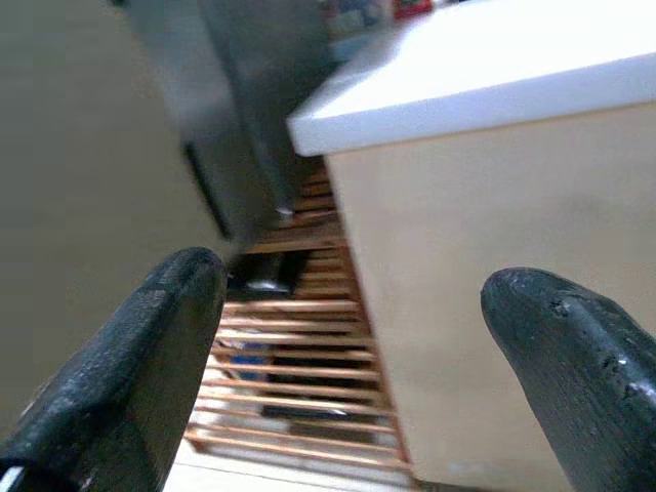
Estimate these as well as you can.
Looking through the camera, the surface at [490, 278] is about 10.1 cm away.
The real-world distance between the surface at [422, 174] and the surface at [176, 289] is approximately 32.8 cm.
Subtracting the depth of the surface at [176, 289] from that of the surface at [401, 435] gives 64.5 cm.
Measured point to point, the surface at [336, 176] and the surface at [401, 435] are 52.1 cm apart.
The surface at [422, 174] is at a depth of 37.6 cm.
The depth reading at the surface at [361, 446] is 82.6 cm.
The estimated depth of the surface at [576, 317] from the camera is 7.1 cm.
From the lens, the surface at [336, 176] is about 40.7 cm away.
